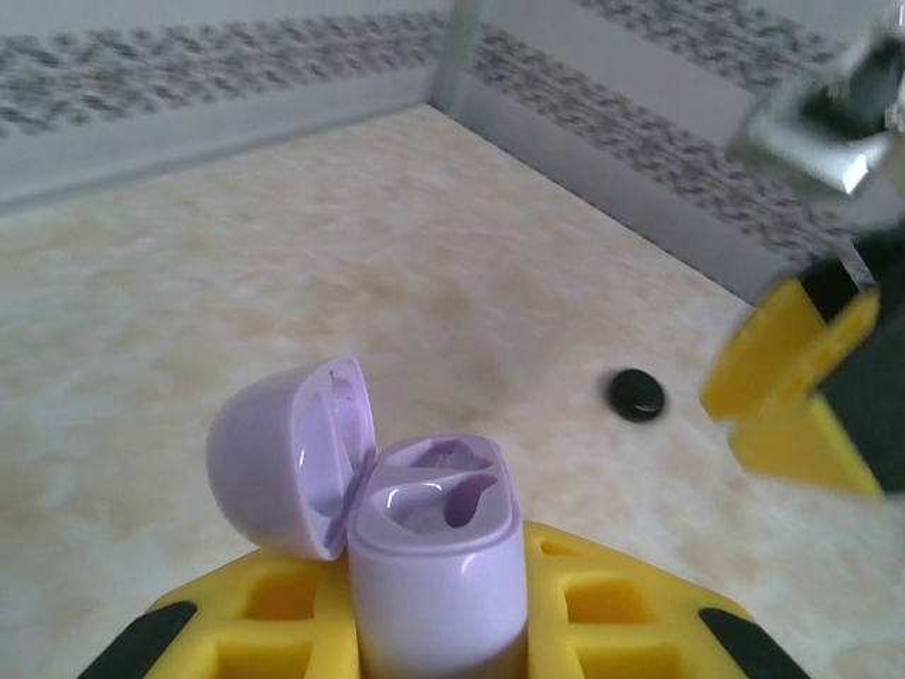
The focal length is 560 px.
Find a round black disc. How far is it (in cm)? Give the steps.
Location: (638, 393)
Endpoints: (604, 395), (665, 395)
Apparent size = 665 - 604 = 61 px
True size ≈ 4.8 cm
Depth = focal length × true size / apparent size = 560 × 4.8 / 61 = 44.1 cm
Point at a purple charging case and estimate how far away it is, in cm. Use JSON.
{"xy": [436, 566], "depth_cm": 5.7}
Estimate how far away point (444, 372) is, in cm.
41.7
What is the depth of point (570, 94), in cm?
70.3
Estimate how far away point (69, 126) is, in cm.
43.7
